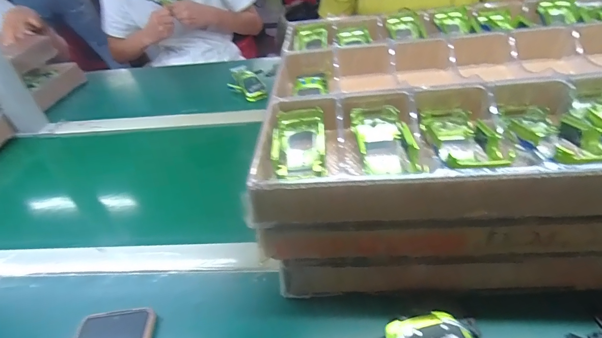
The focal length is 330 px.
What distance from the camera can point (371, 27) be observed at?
0.598 metres

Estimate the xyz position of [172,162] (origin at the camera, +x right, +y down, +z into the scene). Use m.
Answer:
(-0.399, -0.021, 1.037)

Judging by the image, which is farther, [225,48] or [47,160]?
[225,48]

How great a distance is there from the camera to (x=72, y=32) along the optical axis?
6.617 ft

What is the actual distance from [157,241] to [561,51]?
1032 millimetres

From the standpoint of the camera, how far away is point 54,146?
77.6 cm

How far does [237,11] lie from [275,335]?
3.603 feet

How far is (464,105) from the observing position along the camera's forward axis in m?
0.386

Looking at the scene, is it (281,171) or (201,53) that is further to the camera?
(201,53)

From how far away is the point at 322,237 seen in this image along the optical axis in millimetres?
319

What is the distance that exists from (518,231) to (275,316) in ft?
0.822

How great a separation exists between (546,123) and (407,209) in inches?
7.68

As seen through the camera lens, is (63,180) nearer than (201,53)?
Yes

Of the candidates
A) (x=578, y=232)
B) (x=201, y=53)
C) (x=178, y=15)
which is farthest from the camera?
(x=201, y=53)

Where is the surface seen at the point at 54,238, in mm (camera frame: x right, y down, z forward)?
(-564, 159, 763)

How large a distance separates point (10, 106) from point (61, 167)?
174mm

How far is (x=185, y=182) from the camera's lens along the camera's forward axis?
1.071 m

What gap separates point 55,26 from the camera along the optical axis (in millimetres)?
1950

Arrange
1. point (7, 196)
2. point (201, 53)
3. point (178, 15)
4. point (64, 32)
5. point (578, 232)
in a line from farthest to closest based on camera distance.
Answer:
point (64, 32) > point (201, 53) > point (178, 15) > point (7, 196) > point (578, 232)

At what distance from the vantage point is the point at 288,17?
70.12 inches

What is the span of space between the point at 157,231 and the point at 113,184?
0.191 metres

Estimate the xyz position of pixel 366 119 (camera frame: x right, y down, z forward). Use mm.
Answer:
(77, -58, 389)

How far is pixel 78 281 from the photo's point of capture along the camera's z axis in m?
0.410
